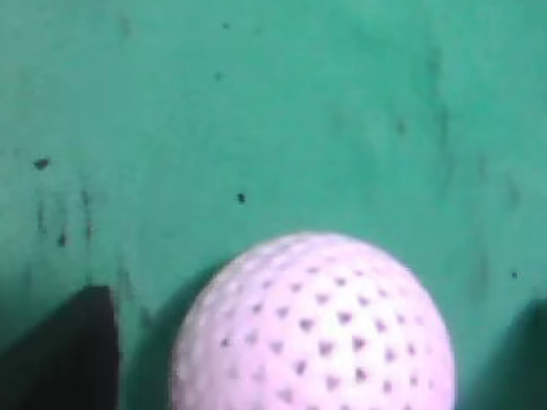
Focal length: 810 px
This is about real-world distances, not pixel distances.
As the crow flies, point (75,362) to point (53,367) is 0.5 cm.
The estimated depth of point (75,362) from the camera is 10.2 cm.
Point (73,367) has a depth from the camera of 10.3 cm.
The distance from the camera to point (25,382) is 9.3 cm.
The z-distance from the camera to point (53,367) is 9.7 cm.
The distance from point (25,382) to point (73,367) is 1.0 cm.
